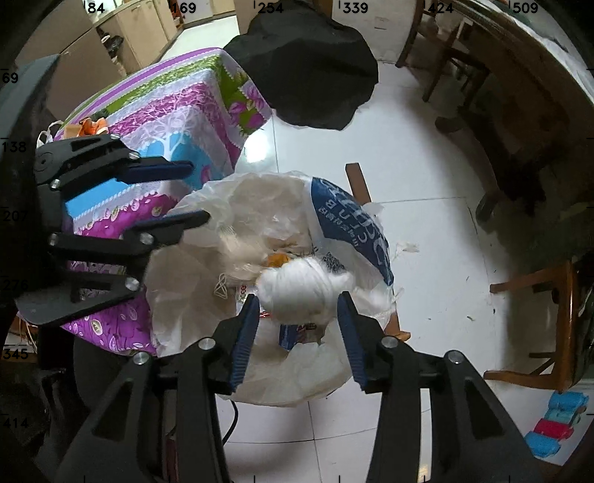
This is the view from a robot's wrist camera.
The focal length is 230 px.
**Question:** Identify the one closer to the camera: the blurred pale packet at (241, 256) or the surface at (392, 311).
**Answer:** The surface at (392, 311)

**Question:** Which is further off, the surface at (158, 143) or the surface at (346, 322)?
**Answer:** The surface at (158, 143)

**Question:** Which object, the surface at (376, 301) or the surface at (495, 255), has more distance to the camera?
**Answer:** The surface at (495, 255)

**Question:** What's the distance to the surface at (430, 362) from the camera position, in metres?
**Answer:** 0.069 meters

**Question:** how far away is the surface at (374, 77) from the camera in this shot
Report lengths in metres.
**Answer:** 0.945 meters

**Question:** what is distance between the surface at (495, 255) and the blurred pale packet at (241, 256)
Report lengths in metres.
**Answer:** 1.000 meters

